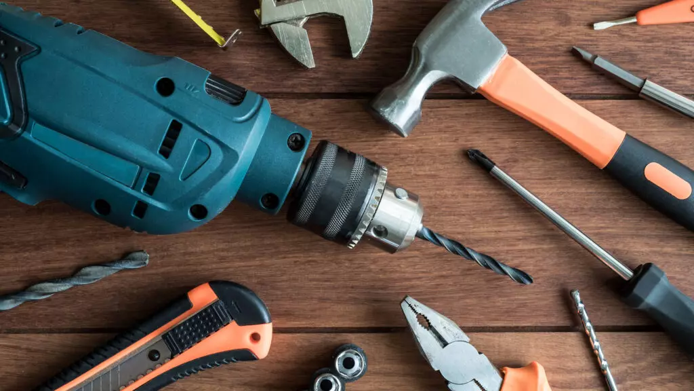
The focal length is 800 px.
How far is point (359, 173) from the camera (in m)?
0.38
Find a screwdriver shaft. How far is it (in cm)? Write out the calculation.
Position in the image: (552, 215)
Opposite edges: (467, 151), (633, 276)
Size in pixels = √((633 - 467)² + (276 - 151)²) = 208 px
Real size ≈ 10.4 cm
Distance = focal length · real size / size in pixels = 800 · 10.4 / 208 = 40.0 cm
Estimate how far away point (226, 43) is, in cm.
40.0
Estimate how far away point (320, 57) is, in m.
0.41
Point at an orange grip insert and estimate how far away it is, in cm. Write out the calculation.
Position in the image: (552, 112)
Opposite edges: (494, 75), (616, 151)
Size in pixels = √((616 - 494)² + (151 - 75)²) = 144 px
Real size ≈ 7.0 cm
Distance = focal length · real size / size in pixels = 800 · 7.0 / 144 = 38.9 cm
